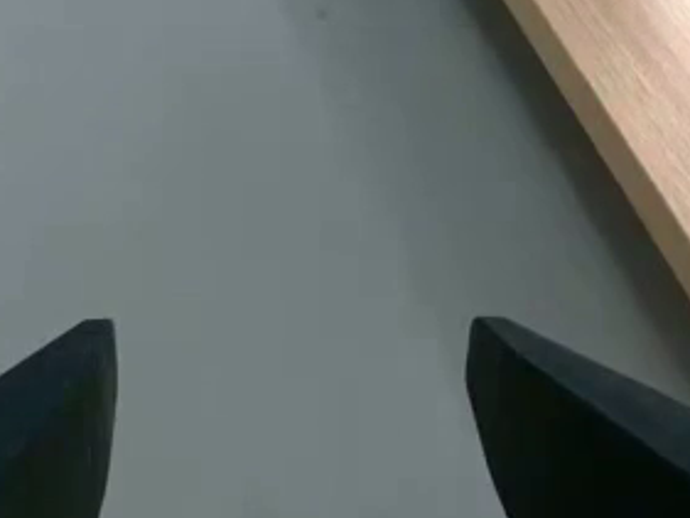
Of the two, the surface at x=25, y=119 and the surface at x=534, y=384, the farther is the surface at x=25, y=119.
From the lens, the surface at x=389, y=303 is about 0.245 m away.
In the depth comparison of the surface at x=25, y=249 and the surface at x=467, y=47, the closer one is the surface at x=25, y=249.
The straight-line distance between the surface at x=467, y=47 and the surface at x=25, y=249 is 0.171 m.
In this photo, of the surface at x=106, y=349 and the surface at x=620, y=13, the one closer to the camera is the surface at x=106, y=349.
